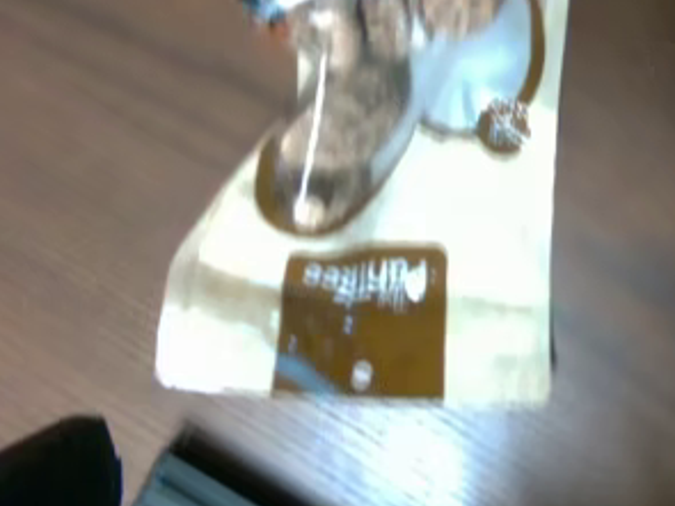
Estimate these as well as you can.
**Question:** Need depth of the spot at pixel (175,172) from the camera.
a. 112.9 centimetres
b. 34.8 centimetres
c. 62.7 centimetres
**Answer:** b

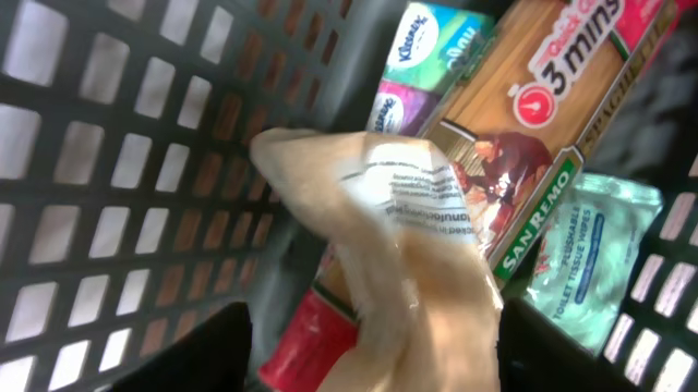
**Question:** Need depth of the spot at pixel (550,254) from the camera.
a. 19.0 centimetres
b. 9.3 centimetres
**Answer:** a

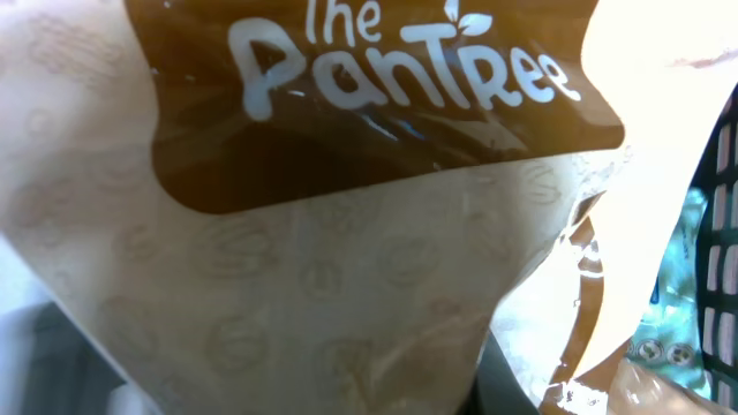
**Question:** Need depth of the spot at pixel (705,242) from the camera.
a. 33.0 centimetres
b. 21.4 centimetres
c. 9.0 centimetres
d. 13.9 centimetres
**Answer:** b

